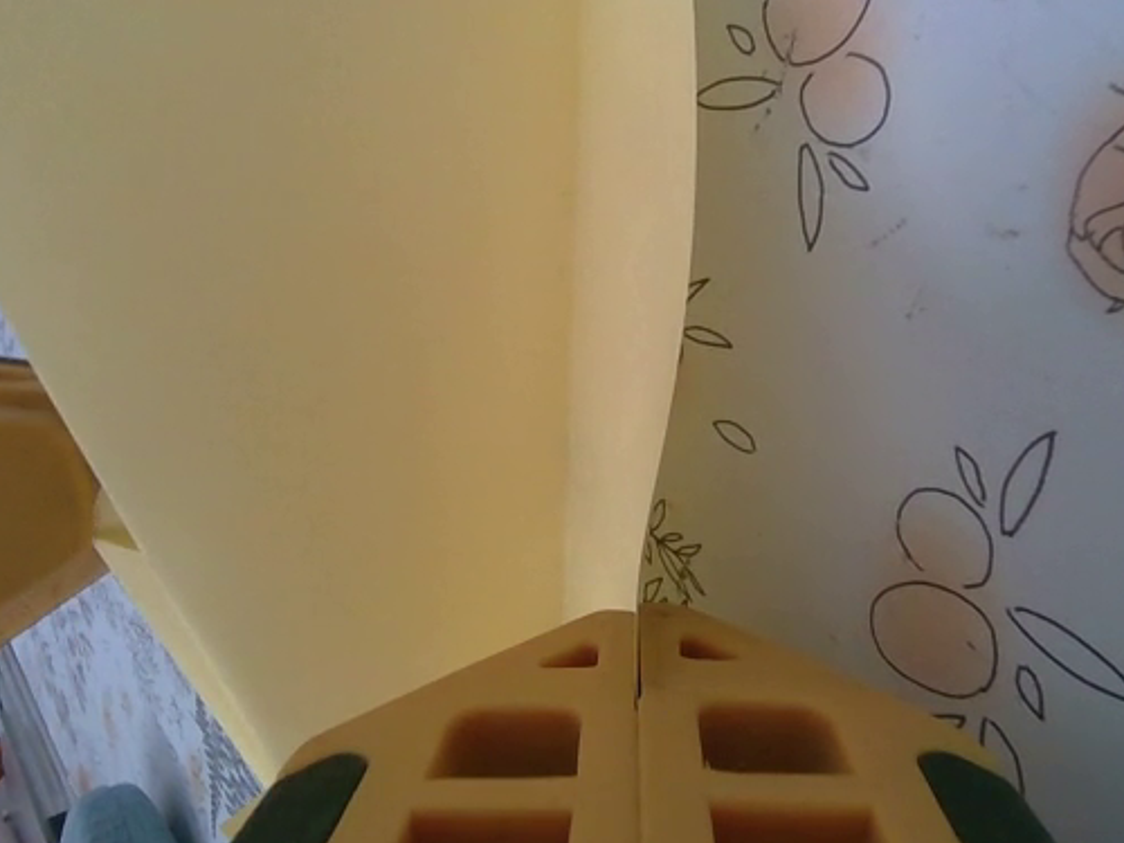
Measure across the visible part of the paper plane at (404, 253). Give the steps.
Physical span: about 6.8 cm
Edges: (41, 378), (694, 155)
Span in the image = sqrt((694 - 41)^2 + (378 - 155)^2) = 690 px
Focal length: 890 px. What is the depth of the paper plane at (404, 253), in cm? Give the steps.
Depth = focal length * physical span / span in the image = 890 * 6.8 / 690 = 8.8 cm
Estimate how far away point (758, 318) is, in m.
0.094
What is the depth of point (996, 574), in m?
0.078
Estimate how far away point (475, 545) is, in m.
0.106
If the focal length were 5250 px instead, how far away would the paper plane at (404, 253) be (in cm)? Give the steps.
Depth = focal length * physical span / span in the image = 5250 * 6.8 / 690 = 51.7 cm
